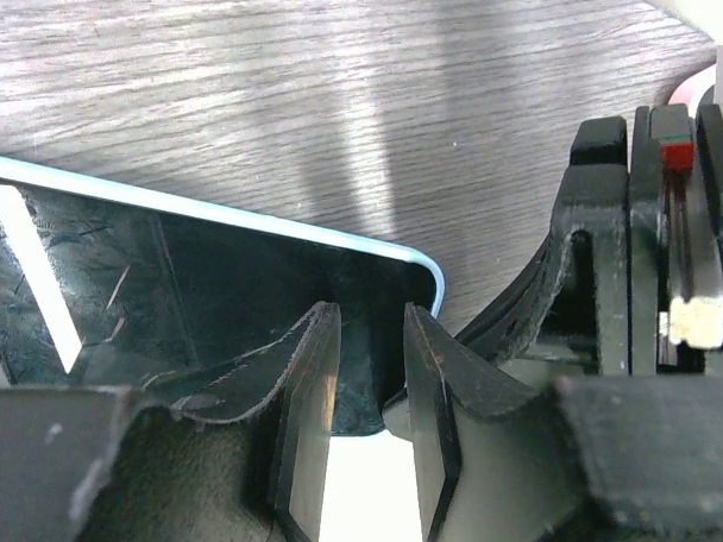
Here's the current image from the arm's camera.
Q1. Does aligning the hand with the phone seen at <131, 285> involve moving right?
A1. no

